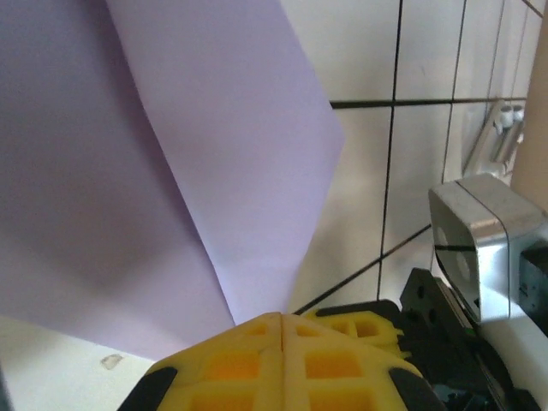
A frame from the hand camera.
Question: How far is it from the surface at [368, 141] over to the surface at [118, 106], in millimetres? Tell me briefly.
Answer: The surface at [118, 106] lies at a distance from the surface at [368, 141] of about 136 millimetres.

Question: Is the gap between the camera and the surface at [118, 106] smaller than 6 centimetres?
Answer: No

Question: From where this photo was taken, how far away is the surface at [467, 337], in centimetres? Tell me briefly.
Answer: From where the picture was taken, the surface at [467, 337] is about 14.0 centimetres away.

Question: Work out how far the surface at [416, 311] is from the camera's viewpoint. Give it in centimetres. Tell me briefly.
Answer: The camera is separated from the surface at [416, 311] by 16.5 centimetres.

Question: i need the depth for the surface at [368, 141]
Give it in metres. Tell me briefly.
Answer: Seen from the camera, the surface at [368, 141] lies at a depth of 0.188 metres.

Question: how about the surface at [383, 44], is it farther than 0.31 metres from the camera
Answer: No

